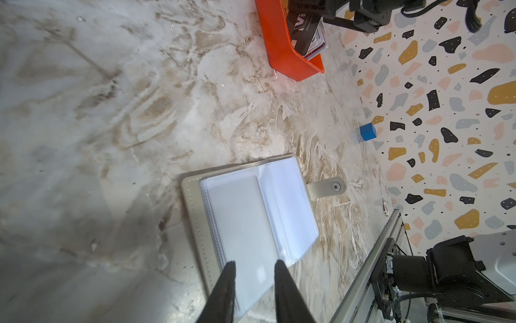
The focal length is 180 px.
In the wrist camera view, aligning the jaws with the orange tray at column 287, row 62 takes a move of 5 cm right and 10 cm up.
